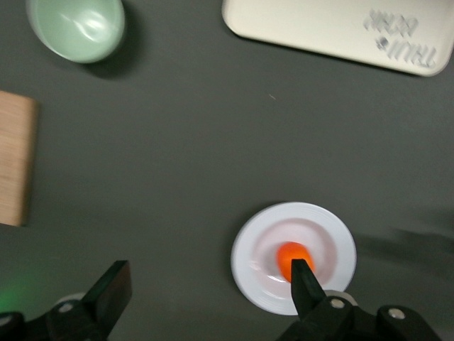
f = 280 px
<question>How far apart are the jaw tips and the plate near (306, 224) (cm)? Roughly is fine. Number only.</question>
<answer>37</answer>
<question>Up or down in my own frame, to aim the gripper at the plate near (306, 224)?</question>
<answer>down</answer>
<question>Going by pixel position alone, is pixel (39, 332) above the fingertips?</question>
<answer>no</answer>
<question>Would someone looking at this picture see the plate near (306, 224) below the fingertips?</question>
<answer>no</answer>
